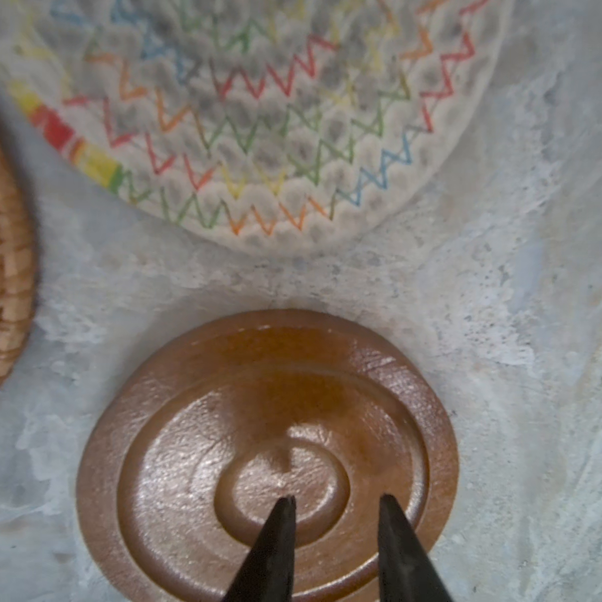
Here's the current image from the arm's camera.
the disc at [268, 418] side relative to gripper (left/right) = left
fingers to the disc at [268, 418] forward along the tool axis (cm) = 1.0
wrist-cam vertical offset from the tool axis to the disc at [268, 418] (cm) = up: 2.3
